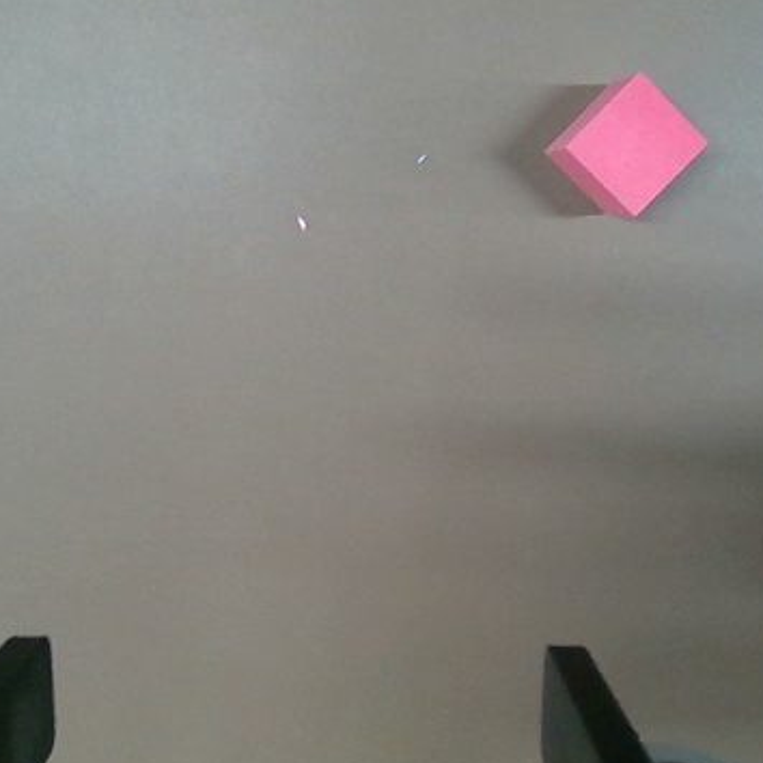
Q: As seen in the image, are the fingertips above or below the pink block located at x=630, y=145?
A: below
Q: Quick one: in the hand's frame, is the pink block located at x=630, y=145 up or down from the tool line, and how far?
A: 16.6 centimetres up
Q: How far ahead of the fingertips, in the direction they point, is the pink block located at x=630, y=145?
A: approx. 34.4 centimetres
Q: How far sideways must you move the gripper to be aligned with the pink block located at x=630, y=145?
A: 17.4 centimetres right
